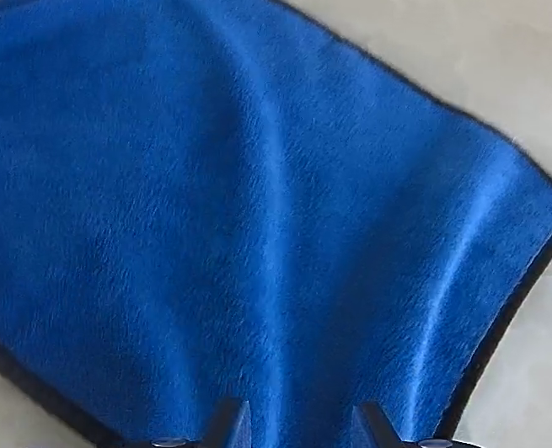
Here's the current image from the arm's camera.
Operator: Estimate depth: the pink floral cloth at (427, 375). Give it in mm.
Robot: I don't see a pink floral cloth.
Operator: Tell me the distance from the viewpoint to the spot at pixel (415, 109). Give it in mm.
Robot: about 368mm
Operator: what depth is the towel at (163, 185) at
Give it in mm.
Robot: about 284mm
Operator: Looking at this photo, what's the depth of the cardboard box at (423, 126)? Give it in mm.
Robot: I don't see a cardboard box.
